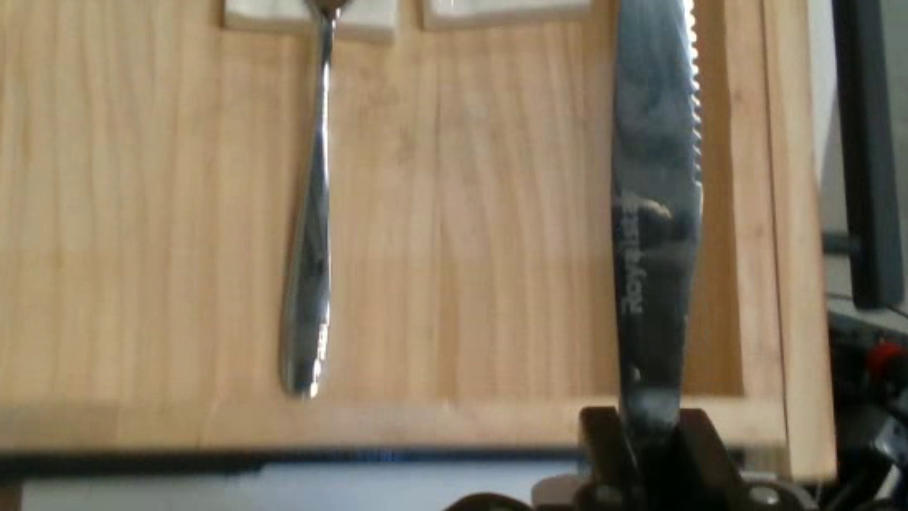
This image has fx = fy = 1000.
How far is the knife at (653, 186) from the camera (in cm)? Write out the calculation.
True size ≈ 1.4 cm
Edges: (612, 186), (700, 186)
Size in pixels = 700 − 612 = 88 px
Depth = focal length × true size ÷ size in pixels = 1000 × 1.4 ÷ 88 = 15.9 cm
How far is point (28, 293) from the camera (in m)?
0.42
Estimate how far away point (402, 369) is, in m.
0.43
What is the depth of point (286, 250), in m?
0.44
